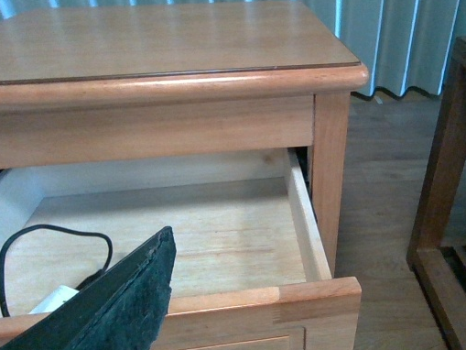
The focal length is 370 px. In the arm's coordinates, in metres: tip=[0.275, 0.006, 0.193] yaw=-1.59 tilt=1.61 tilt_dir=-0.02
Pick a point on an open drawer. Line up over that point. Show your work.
Open drawer: at (301, 215)
Going straight down, the gripper lands: below the image
Gap right in the image ≈ 0.002 m
Gap up in the image ≈ 0.232 m
Image right, in the arm's axes = (cos(yaw), sin(yaw)) = (cos(-1.59), sin(-1.59)) = (-0.019, -1.000)
Image up, in the arm's axes = (-sin(yaw), cos(yaw)) = (1.000, -0.019)
Move = gap right × image right + gap up × image up = 0.002 × (-0.019, -1.000) + 0.232 × (1.000, -0.019) = (0.232, -0.006) m
Target = tip + move = (0.275, 0.006) + (0.232, -0.006) = (0.507, 0.000) m
Length of the move = √(0.232² + (-0.006)²) = 0.232 m
Lined up to begin with (within 0.02 m)? 0.232 ≥ 0.02, so no
